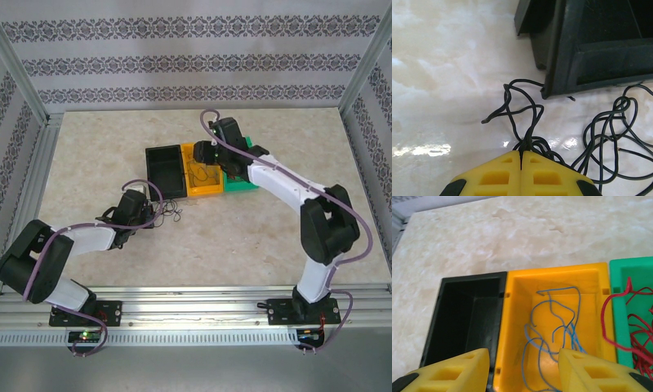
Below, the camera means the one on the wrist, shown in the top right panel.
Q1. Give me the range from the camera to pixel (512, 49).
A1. 4.9 inches.

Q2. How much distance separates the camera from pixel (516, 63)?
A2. I'd say 4.8 inches.

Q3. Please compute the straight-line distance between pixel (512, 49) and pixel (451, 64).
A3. I'd say 1.6 inches.

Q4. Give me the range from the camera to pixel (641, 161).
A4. Looks like 5.0 inches.

